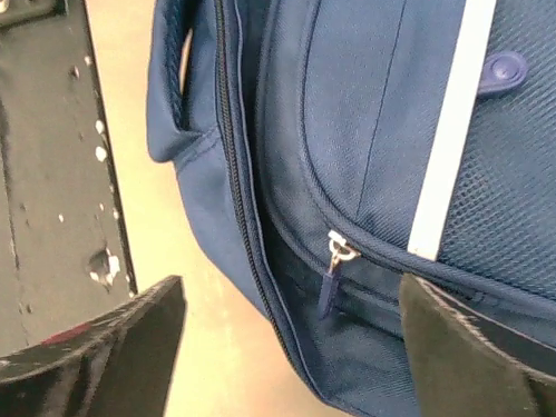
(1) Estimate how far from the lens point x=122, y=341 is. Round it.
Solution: 10 cm
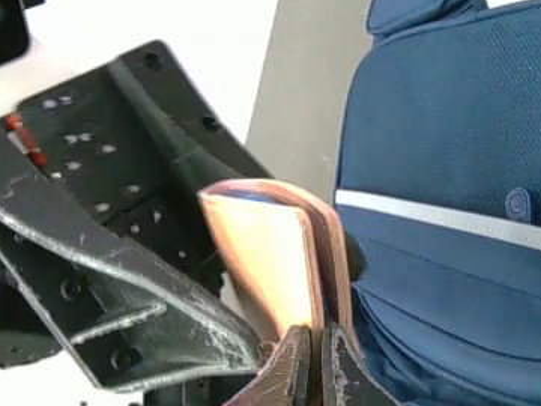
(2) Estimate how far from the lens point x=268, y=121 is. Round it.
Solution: 79 cm
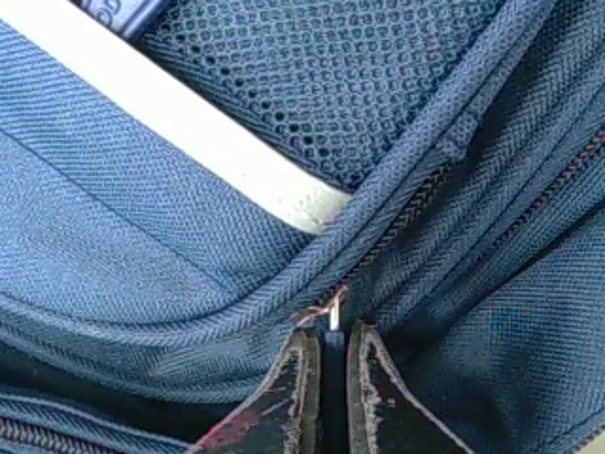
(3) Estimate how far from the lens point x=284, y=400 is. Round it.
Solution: 11 cm
